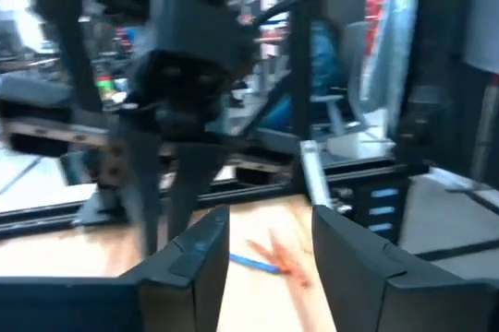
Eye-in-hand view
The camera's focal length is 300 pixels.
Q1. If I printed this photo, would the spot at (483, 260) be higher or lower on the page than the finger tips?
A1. Lower.

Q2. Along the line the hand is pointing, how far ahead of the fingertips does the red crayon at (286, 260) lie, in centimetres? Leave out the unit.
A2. 26.3

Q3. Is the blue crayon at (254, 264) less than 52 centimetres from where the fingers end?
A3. Yes.

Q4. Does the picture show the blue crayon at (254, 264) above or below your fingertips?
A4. Below.

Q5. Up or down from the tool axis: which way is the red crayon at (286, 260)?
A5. down

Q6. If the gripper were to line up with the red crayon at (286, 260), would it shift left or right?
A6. right

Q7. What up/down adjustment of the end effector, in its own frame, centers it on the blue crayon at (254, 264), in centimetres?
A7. 21.9 down

